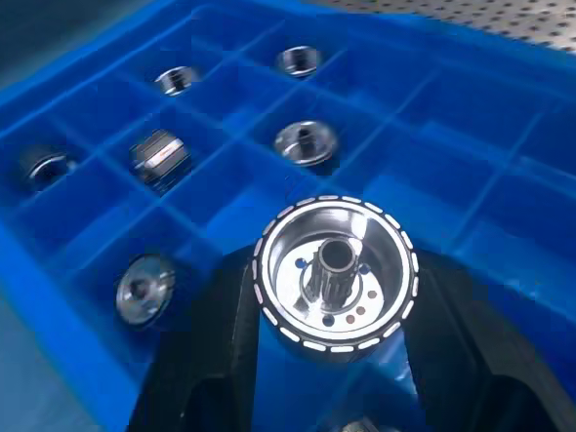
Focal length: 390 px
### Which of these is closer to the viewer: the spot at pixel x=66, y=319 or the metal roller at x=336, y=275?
The metal roller at x=336, y=275 is nearer.

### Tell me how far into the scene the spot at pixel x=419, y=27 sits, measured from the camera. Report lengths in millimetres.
The camera is 209 millimetres from the spot at pixel x=419, y=27.

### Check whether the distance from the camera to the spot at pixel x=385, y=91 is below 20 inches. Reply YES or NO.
YES.

